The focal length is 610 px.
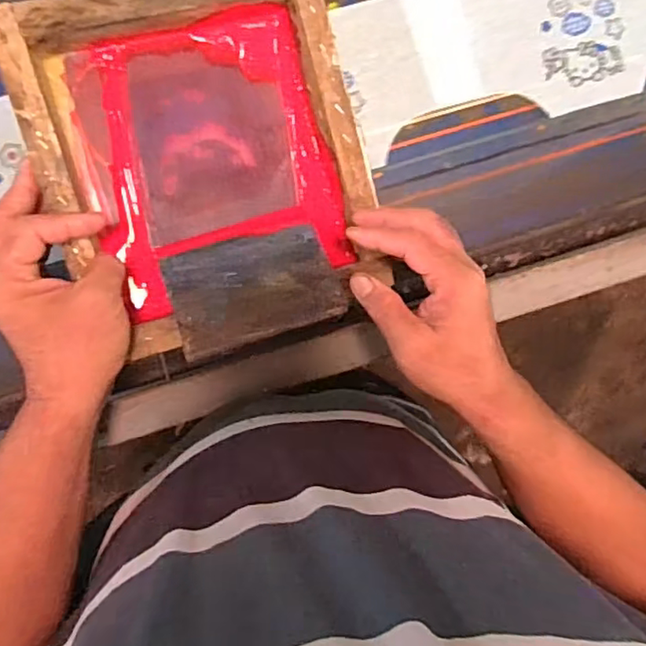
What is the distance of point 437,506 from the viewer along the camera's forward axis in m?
0.358

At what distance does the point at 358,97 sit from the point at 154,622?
0.415 metres

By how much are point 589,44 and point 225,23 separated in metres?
0.313

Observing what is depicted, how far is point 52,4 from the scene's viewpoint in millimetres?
414

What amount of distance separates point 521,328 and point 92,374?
4.561ft

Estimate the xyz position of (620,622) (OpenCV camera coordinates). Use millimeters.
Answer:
(145, 146, 296)

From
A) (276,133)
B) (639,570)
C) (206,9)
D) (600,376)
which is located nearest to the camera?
(639,570)

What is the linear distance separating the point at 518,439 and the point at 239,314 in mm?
217

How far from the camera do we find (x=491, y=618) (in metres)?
0.289

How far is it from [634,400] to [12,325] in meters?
1.498

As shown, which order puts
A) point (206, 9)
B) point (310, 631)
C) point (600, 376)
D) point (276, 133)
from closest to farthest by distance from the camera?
point (310, 631) → point (206, 9) → point (276, 133) → point (600, 376)

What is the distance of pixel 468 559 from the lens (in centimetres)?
32.4

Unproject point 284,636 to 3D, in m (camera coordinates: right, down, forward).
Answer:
(-0.018, 0.148, 0.285)

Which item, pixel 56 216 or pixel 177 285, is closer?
pixel 56 216

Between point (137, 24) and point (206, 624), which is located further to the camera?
point (137, 24)

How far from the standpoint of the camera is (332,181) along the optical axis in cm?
49.8

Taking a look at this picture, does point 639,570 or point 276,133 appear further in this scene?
point 276,133

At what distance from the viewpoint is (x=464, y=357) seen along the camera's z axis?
40.2 cm

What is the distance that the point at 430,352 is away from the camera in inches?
15.90

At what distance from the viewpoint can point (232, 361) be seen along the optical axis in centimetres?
51.7

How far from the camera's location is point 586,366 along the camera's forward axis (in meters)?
1.569

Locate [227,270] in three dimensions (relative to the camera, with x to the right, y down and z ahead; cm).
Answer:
(-7.3, -4.0, 46.6)

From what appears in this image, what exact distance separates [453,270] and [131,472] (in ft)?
0.934
